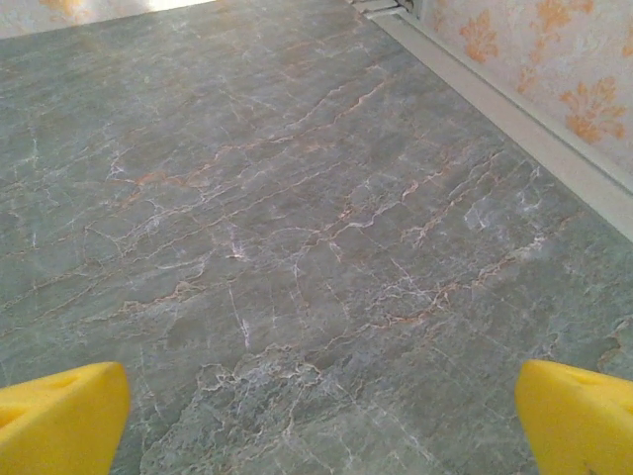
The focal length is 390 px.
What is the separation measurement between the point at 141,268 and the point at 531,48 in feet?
1.088

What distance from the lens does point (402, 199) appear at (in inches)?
7.83

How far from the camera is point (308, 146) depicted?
230 millimetres

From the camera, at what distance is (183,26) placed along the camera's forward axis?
357mm

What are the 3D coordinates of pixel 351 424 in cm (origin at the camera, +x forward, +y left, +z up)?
(13.1, -1.1, -6.5)

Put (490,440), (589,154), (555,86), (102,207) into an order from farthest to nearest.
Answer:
1. (555,86)
2. (589,154)
3. (102,207)
4. (490,440)

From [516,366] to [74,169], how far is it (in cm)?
25.1

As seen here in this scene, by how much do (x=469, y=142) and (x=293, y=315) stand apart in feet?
0.483

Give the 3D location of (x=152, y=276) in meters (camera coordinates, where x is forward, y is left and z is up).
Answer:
(0.175, 0.076, -0.019)

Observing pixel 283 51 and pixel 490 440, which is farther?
pixel 283 51

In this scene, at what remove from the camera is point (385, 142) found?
230 millimetres

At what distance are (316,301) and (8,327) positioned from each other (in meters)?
0.130

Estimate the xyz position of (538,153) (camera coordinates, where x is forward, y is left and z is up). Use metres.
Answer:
(0.245, -0.139, 0.051)

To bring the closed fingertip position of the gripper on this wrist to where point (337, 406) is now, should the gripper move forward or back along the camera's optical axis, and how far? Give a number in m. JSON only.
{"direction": "forward", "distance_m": 0.042}

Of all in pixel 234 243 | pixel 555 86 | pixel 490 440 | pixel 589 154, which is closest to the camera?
pixel 490 440

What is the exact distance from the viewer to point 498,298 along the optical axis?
159 millimetres

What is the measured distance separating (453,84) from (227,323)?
25.6cm

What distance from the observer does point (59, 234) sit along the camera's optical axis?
7.68 inches

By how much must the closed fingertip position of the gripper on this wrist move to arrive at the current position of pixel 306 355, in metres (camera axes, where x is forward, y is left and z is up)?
(0.054, 0.006, -0.011)

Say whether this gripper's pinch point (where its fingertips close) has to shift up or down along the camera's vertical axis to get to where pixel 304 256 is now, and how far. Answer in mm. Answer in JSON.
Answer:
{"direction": "up", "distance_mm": 25}

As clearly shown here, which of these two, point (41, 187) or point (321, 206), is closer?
point (321, 206)

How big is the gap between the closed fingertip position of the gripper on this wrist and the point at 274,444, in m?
0.052

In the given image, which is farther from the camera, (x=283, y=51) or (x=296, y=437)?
(x=283, y=51)

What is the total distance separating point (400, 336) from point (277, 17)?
1.080 ft

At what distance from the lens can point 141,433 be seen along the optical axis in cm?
13.2

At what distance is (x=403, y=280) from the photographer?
16.7 centimetres

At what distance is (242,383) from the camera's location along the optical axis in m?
0.142
